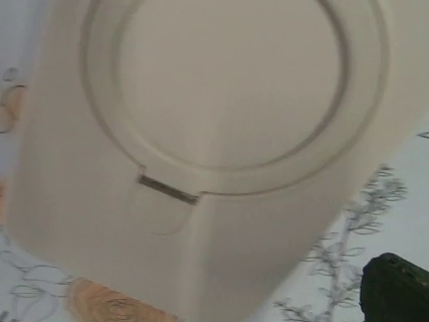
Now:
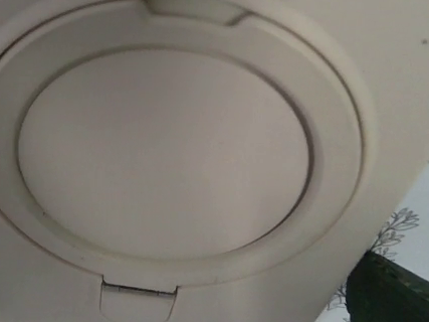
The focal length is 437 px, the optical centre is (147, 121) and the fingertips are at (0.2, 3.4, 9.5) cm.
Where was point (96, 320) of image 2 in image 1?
[122, 217]
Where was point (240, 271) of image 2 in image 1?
[260, 187]
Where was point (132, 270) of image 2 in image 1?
[170, 166]
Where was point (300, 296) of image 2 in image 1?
[292, 231]
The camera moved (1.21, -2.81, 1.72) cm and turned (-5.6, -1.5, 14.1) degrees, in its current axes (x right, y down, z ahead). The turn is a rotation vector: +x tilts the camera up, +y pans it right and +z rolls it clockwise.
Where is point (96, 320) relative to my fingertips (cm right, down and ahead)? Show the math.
Same point in image 1: (122, 217)
Lens distortion: small
Without the rotation = (122, 217) rotated by (5.6, 1.5, -14.1) degrees = (152, 175)
Disparity in y = 175 - 320 = -145 px
Pixels from centre = 175 - 121 = 54 px
Depth = (focal length * move down - pixels from centre * move ahead) / disparity = (437 * (-2.81) - 54 * 1.72) / (-145) = (-1227.97 - 92.88) / (-145) = -1320.85 / (-145) = 9.1 cm
Right of the camera = (x - centre x) * depth / focal length = (96 - 147) * 9.1 / 437 = -1.1 cm
Down from the camera = (y - centre y) * depth / focal length = (320 - 121) * 9.1 / 437 = 4.1 cm
Offset = (right, down, depth) - fingertips = (-1.1, 4.1, 9.1) - (0.2, 3.4, 9.5) = (-1.3, 0.7, -0.4) cm
Between the fingers? yes
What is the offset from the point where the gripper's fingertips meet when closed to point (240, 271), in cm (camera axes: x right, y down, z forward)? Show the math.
Same point in image 1: (260, 187)
Lens distortion: small
Without the rotation = (260, 187) rotated by (5.6, 1.5, -14.1) degrees = (279, 114)
Disparity in y = 114 - 271 = -157 px
Pixels from centre = 114 - 121 = -7 px
Depth = (focal length * move down - pixels from centre * move ahead) / disparity = (437 * (-2.81) - (-7) * 1.72) / (-157) = (-1227.97 - (-12.04)) / (-157) = -1215.93 / (-157) = 7.7 cm
Right of the camera = (x - centre x) * depth / focal length = (240 - 147) * 7.7 / 437 = 1.6 cm
Down from the camera = (y - centre y) * depth / focal length = (271 - 121) * 7.7 / 437 = 2.6 cm
Offset = (right, down, depth) - fingertips = (1.6, 2.6, 7.7) - (0.2, 3.4, 9.5) = (1.4, -0.8, -1.8) cm
Between the fingers? maybe
